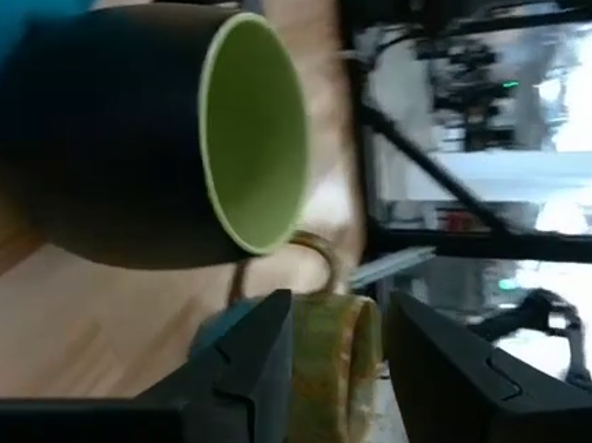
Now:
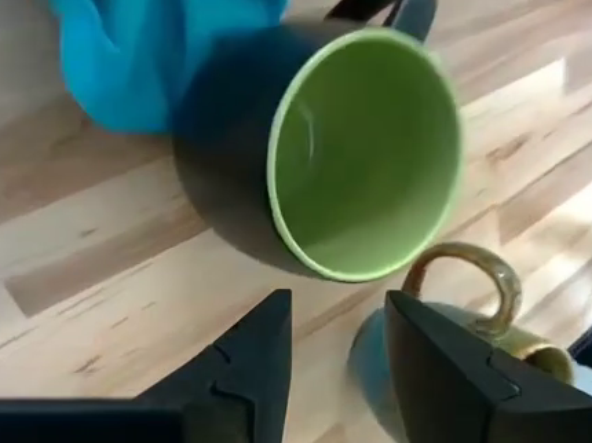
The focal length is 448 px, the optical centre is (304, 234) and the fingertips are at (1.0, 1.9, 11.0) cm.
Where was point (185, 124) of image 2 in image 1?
[6, 115]
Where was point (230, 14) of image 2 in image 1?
out of view
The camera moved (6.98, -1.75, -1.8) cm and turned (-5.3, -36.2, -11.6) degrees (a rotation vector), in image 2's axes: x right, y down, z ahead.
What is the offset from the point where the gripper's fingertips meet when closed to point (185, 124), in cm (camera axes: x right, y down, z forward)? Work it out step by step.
Same point in image 1: (6, 115)
Lens distortion: small
With the camera's turn undone = (6, 115) rotated by (5.3, 36.2, 11.6) degrees = (348, 67)
Parallax in x = 348 - 185 = 163 px
Pixels from centre = 348 - 304 = 44 px
Depth = (focal length * move right - pixels from centre * move ahead) / parallax = (448 * 6.98 - 44 * (-1.8)) / 163 = (3127.04 - (-79.2)) / 163 = 3206.24 / 163 = 19.7 cm
Right of the camera = (x - centre x) * depth / focal length = (185 - 304) * 19.7 / 448 = -5.2 cm
Down from the camera = (y - centre y) * depth / focal length = (124 - 234) * 19.7 / 448 = -4.8 cm
From the fingertips = (right, down, depth) - fingertips = (-5.2, -4.8, 19.7) - (1.0, 1.9, 11.0) = (-6.2, -6.7, 8.7) cm
Between the fingers? no
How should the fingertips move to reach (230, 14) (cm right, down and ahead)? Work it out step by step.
Same point in image 1: out of view, so can't triangulate
Depth by eye ≈ 20.4 cm
Right of the camera = (x - centre x) * depth / focal length = (230 - 304) * 20.4 / 448 = -3.4 cm
Down from the camera = (y - centre y) * depth / focal length = (14 - 234) * 20.4 / 448 = -10.0 cm
From the fingertips = (right, down, depth) - fingertips = (-3.4, -10.0, 20.4) - (1.0, 1.9, 11.0) = (-4.4, -11.9, 9.4) cm
Between the fingers? no
